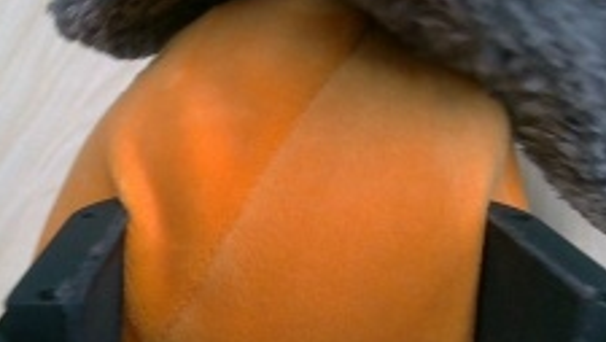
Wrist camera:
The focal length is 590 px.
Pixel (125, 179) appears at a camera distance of 85 mm.
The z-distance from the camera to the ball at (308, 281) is 80 mm.
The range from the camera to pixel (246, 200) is 79 mm.
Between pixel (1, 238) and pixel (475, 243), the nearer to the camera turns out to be pixel (475, 243).
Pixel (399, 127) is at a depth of 90 mm.
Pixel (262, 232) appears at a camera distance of 78 mm.
